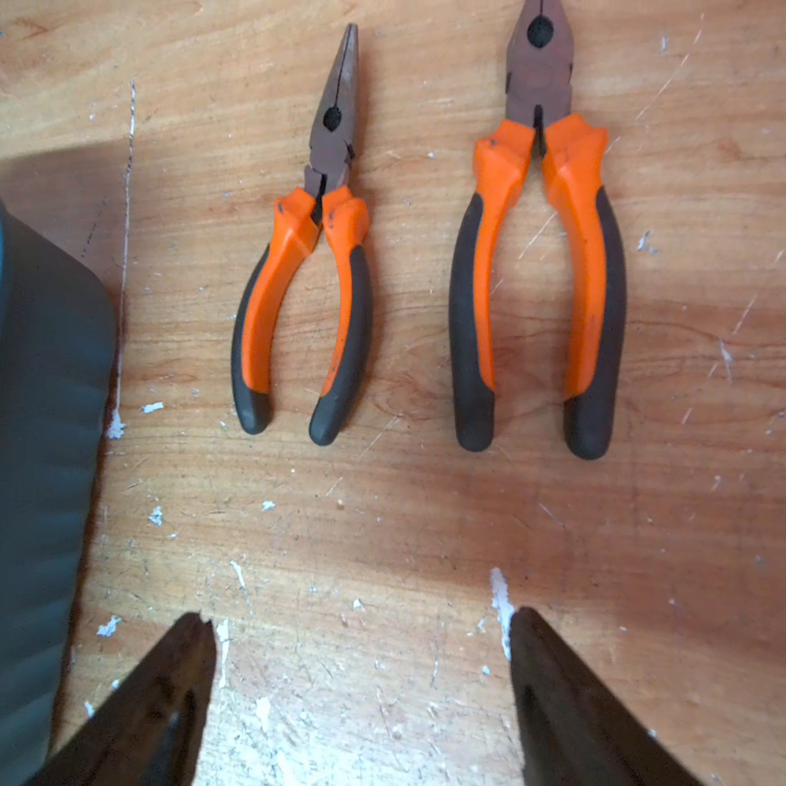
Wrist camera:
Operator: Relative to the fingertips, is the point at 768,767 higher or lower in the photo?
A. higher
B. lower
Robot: B. lower
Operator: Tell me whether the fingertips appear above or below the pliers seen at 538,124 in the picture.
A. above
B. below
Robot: B. below
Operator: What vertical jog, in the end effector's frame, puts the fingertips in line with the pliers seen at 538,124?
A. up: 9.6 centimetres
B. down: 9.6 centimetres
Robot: A. up: 9.6 centimetres
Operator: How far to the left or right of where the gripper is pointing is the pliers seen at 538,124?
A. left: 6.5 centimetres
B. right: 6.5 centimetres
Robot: B. right: 6.5 centimetres
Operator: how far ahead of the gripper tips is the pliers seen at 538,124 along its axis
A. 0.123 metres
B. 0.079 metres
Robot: A. 0.123 metres
